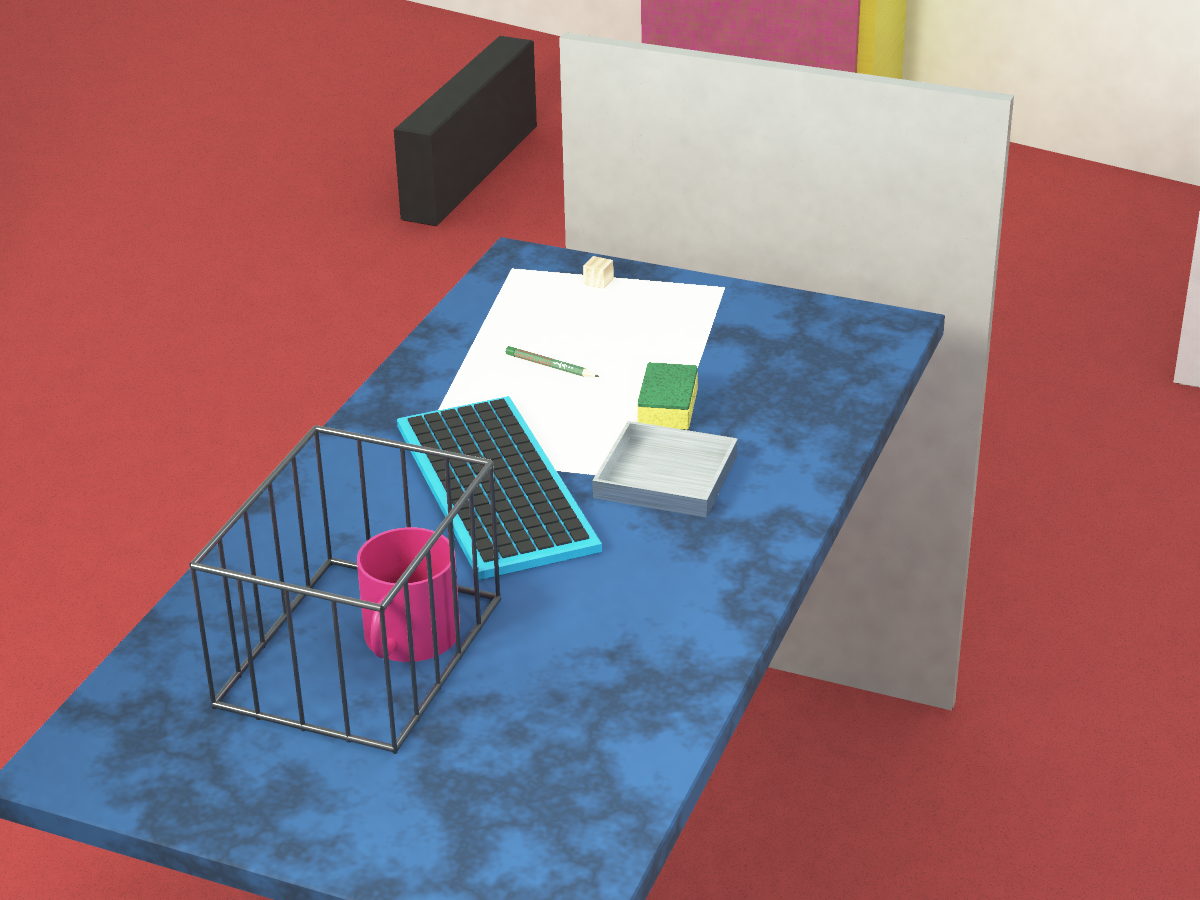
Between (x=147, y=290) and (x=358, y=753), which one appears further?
(x=147, y=290)

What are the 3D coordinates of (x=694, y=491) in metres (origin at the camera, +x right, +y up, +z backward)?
(0.099, -0.043, -2.209)

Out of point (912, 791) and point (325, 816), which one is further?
point (912, 791)

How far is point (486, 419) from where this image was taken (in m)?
2.31

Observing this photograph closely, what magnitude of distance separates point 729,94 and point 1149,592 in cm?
116.8

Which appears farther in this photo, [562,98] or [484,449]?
[562,98]

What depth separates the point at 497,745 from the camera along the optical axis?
1.89 meters

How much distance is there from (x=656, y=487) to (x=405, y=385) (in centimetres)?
35.5

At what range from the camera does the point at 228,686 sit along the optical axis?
1.95 meters

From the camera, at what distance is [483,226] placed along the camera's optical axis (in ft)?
14.63

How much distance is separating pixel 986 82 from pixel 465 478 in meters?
2.83

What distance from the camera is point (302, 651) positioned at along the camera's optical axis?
2.00m

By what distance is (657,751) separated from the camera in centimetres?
187.6

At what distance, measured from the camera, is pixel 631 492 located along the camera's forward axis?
2188 millimetres

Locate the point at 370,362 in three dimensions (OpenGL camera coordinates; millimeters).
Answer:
(-435, 166, -4002)

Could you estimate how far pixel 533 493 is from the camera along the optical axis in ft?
7.18

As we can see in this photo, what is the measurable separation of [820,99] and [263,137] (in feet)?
7.93
